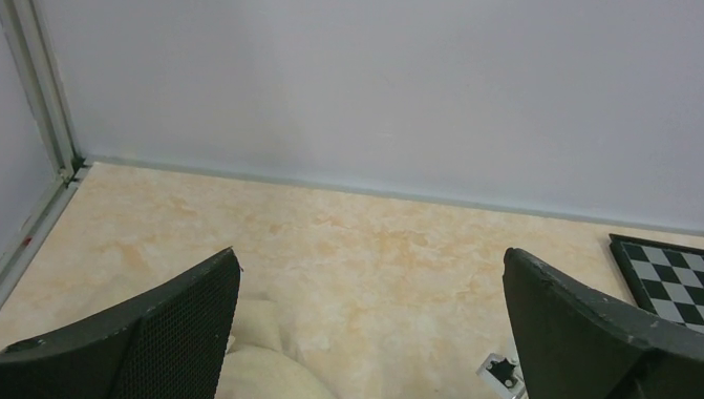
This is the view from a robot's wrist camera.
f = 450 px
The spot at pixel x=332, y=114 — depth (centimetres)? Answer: 63.9 centimetres, roughly.
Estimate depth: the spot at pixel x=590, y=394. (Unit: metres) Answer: 0.087 metres.
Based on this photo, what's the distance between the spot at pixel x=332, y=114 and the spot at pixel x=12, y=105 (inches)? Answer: Around 15.2 inches, point to point.
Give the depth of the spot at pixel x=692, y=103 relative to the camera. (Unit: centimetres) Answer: Around 62.9 centimetres.
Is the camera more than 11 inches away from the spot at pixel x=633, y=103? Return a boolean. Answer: true
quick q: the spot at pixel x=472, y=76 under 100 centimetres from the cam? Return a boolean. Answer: true
